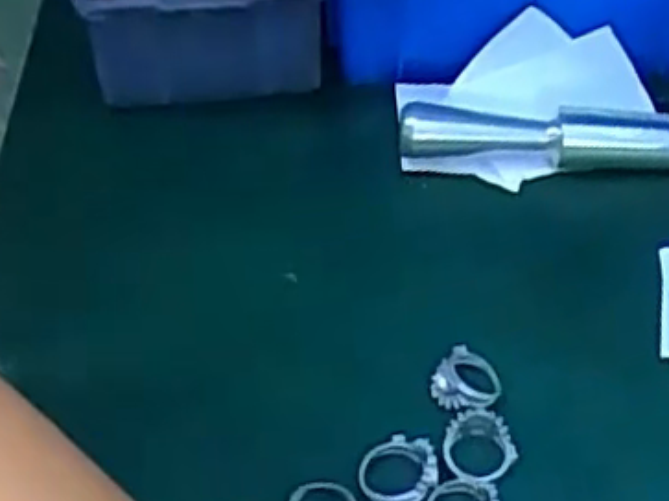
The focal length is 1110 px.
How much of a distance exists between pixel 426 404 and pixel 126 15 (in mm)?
204

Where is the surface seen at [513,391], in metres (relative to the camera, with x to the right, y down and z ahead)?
(0.058, 0.046, 0.356)

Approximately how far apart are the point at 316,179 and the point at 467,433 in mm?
142

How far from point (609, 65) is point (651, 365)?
5.78 inches

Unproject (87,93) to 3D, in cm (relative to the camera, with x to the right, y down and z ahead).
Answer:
(-10.4, -6.6, 47.8)

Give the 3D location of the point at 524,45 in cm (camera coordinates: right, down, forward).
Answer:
(7.6, -8.2, 43.9)

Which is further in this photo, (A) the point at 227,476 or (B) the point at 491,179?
(B) the point at 491,179

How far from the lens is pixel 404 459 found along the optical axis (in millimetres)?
335

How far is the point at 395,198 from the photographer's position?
0.431 metres

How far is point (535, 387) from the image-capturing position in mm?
357

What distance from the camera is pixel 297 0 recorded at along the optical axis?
0.440 m

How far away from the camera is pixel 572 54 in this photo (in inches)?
17.57

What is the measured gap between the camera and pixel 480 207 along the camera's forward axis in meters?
0.428

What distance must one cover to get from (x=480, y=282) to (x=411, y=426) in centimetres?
6.9

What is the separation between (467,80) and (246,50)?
0.093 metres

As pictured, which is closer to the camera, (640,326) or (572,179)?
(640,326)

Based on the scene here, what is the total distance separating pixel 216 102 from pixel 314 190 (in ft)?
0.238

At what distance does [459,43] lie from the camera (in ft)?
1.500

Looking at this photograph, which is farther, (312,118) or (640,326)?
(312,118)

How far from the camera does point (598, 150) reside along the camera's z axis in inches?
16.49

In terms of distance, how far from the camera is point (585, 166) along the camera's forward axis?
42.5 centimetres
